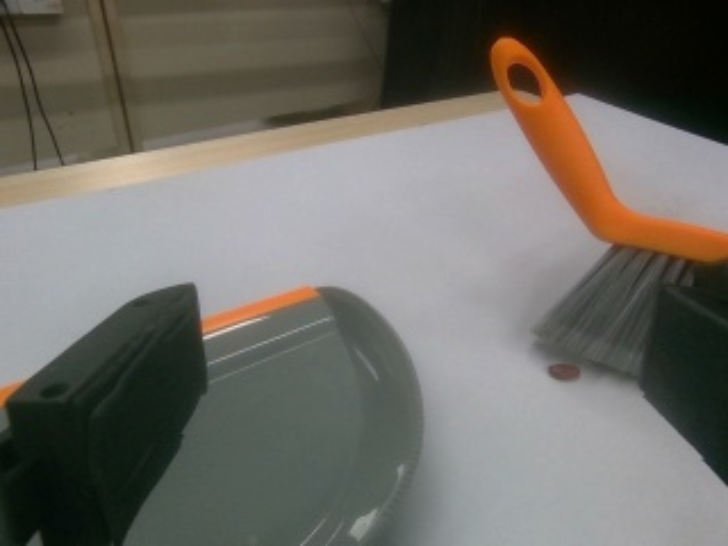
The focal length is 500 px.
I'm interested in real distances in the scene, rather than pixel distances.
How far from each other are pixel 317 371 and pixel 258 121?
1.502 metres

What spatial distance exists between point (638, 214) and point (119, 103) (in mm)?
1409

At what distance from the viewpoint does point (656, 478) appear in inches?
8.00

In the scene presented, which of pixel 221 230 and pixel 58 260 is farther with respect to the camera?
pixel 221 230

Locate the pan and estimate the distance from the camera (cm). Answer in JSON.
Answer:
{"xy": [287, 399], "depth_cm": 22.0}

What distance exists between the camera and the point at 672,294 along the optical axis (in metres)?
0.083

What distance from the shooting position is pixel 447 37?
4.848 ft

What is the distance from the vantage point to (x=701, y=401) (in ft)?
0.253

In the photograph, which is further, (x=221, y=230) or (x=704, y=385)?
(x=221, y=230)

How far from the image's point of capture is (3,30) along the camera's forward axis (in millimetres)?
1082

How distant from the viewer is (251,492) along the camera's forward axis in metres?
0.184

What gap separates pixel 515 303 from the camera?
0.951 ft

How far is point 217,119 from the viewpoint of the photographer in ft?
4.984

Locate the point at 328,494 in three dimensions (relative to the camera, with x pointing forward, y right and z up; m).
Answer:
(0.185, -0.013, -0.083)

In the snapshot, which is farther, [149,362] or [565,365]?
[565,365]

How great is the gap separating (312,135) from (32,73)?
1.015m

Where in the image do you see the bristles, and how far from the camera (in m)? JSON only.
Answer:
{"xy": [608, 303], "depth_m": 0.262}

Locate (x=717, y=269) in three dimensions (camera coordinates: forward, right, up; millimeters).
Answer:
(224, 164, 2)

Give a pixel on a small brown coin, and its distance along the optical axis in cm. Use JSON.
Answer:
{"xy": [563, 371], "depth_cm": 24.8}

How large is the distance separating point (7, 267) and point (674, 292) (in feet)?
1.044
